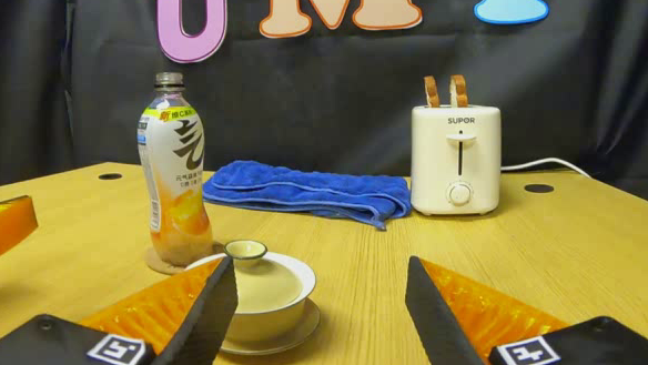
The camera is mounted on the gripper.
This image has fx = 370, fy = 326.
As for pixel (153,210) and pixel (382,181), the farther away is pixel (382,181).
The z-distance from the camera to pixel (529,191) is 54.8 centimetres.
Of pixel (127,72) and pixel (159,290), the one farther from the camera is pixel (127,72).
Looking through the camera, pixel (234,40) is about 81.9 centimetres away.
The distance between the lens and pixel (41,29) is 80.8 centimetres.
